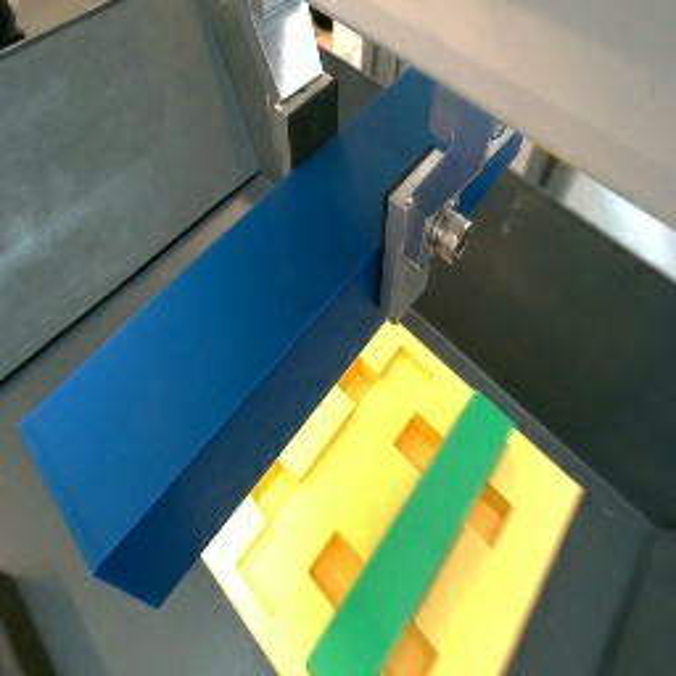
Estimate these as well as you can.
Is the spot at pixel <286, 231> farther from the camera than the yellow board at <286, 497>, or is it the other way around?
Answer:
yellow board at <286, 497>
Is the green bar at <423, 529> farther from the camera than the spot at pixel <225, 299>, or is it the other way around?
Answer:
green bar at <423, 529>
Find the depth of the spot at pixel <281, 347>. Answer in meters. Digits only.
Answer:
0.118
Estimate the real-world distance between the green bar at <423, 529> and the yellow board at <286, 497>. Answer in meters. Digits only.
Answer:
0.111
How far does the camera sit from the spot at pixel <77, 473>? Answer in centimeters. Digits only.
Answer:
10.1
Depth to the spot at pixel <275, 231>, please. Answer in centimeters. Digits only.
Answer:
13.8
